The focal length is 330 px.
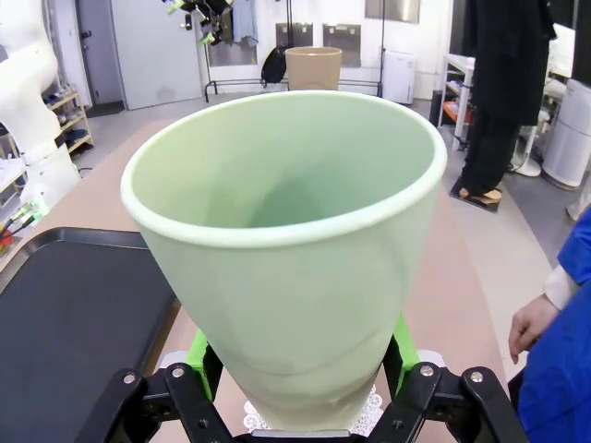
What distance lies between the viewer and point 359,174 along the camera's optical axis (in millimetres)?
114

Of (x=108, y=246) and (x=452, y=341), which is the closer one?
(x=452, y=341)

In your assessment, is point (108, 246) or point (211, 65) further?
point (211, 65)

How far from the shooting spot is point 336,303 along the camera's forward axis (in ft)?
0.216

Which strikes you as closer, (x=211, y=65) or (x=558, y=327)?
(x=558, y=327)

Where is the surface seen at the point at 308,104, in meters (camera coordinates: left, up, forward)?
(-0.004, 0.044, 0.110)

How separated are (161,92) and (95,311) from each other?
162.17 inches

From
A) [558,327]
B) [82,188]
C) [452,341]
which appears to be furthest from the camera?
[82,188]

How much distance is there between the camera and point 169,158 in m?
0.094

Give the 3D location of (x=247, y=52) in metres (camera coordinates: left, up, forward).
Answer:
(0.576, 2.053, 3.404)

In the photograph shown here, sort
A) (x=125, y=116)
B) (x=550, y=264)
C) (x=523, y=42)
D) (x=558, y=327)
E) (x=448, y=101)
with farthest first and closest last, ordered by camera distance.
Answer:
1. (x=125, y=116)
2. (x=448, y=101)
3. (x=550, y=264)
4. (x=523, y=42)
5. (x=558, y=327)

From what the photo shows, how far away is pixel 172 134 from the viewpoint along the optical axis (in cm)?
9.4

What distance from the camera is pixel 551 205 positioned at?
6.215ft

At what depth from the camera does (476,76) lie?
155.2 centimetres

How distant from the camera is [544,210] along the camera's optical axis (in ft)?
6.056

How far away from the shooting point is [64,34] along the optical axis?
121.93 inches

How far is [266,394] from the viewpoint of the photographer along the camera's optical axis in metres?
0.103

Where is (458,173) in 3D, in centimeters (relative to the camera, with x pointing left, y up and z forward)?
(-115.6, 42.4, 220.3)

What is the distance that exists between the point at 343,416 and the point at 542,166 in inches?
117.02

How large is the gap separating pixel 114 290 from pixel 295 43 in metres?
3.676

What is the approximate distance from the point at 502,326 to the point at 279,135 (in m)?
1.475

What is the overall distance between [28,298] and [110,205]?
0.184 metres

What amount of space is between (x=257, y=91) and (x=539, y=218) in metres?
3.179
